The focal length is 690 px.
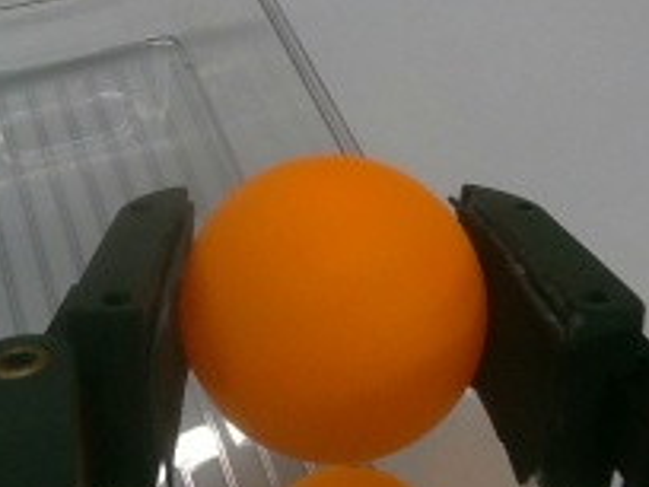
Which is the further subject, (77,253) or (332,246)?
(77,253)

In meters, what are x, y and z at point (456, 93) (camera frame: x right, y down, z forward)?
(0.048, -0.055, 0.254)

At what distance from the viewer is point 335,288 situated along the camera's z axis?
6.7 centimetres

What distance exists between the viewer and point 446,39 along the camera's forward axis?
267 millimetres

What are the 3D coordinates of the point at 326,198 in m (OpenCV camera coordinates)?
(0.000, -0.005, 0.071)

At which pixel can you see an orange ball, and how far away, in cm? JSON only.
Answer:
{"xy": [332, 303], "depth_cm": 6.7}

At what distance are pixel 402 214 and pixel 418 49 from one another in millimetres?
204

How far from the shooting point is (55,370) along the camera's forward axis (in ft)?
0.218

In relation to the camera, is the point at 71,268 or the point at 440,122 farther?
the point at 440,122

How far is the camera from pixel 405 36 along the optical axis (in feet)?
0.865

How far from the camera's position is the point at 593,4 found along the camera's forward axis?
0.951 feet

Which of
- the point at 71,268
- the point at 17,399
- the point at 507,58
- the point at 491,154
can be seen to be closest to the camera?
the point at 17,399

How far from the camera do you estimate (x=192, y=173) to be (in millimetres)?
219

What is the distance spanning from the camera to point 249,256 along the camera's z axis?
70mm

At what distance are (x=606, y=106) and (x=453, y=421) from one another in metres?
0.139

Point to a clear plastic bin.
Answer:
[46, 119]

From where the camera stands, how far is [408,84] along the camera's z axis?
0.830 feet
